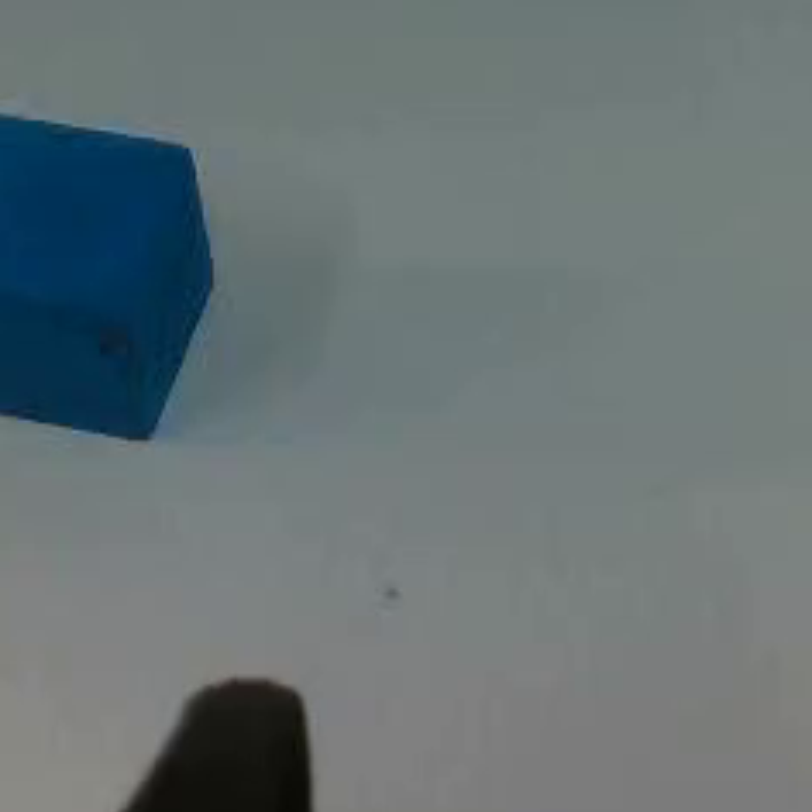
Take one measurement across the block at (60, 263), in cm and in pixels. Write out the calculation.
Real size ≈ 6.7 cm
Edges: (30, 418), (88, 128)
Size in the image = √((88 − 30)² + (418 − 128)²) = 296 px
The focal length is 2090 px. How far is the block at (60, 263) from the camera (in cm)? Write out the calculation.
Distance = focal length × real size ÷ size in the image = 2090 × 6.7 ÷ 296 = 47.3 cm
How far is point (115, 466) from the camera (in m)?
0.470
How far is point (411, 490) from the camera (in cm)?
46.3
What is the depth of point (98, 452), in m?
0.472
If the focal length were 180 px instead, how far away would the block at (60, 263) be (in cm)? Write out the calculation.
Distance = focal length × real size ÷ size in the image = 180 × 6.7 ÷ 296 = 4.1 cm
